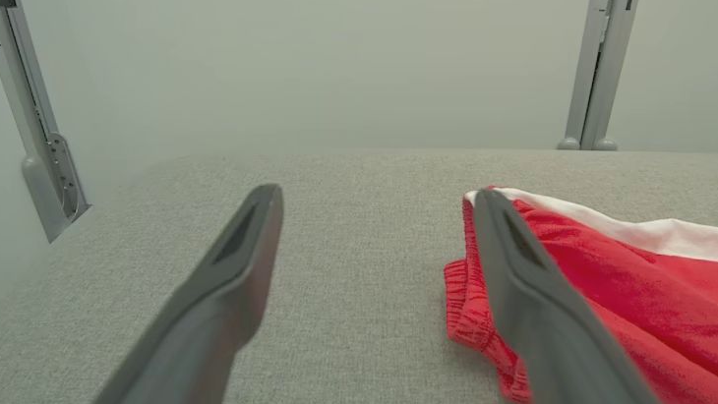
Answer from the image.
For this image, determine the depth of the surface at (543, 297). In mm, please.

81 millimetres

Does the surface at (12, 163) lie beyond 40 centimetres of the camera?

Yes

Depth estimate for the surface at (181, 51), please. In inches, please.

32.7 inches

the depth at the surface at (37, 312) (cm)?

32.7 centimetres

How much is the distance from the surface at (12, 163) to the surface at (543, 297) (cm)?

90.6 centimetres

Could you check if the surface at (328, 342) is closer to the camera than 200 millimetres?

No

